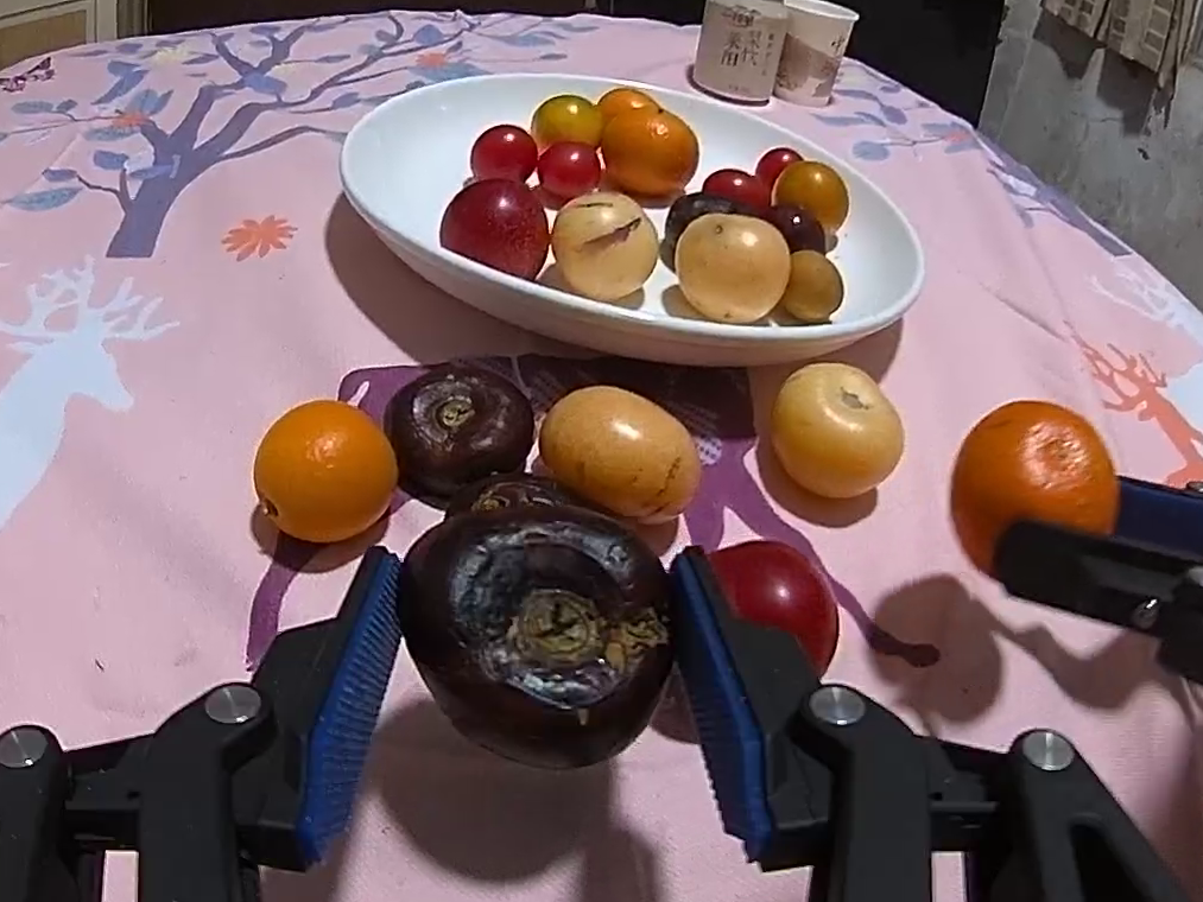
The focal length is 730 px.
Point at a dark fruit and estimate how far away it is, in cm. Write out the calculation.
Pixel: (532, 614)
Endpoints: (404, 636), (670, 636)
Apparent size = 670 - 404 = 266 px
True size ≈ 4.1 cm
Depth = focal length · true size / apparent size = 730 · 4.1 / 266 = 11.3 cm
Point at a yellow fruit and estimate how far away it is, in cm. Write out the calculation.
Pixel: (321, 464)
Endpoints: (272, 520), (376, 424)
Apparent size = √((376 - 272)² + (520 - 424)²) = 142 px
True size ≈ 3.5 cm
Depth = focal length · true size / apparent size = 730 · 3.5 / 142 = 18.0 cm
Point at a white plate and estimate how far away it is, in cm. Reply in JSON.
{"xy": [407, 153], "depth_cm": 32.5}
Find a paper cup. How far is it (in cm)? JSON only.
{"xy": [816, 25], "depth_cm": 49.1}
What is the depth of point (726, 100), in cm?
52.4
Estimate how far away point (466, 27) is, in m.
0.565
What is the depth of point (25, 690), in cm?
13.3
